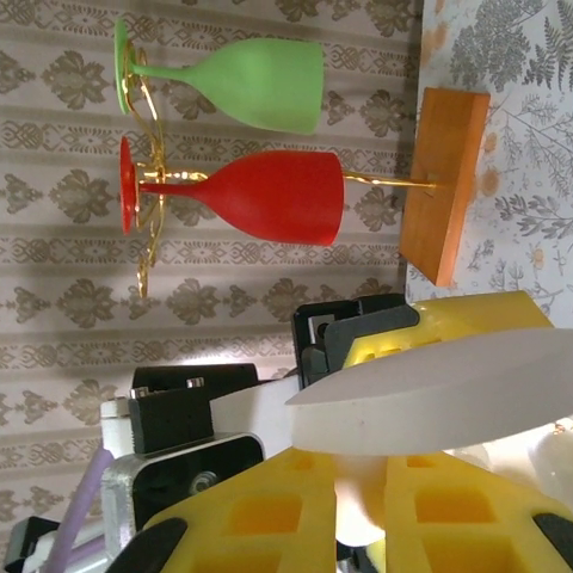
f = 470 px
From the viewpoint of this photo, the lid @ (478, 388) is 5.7cm away.
In the tool frame, the up-or-down offset from the tool line to the lid @ (478, 388) is 3.7cm up.
The lateral correction needed for the lid @ (478, 388) is to the right.
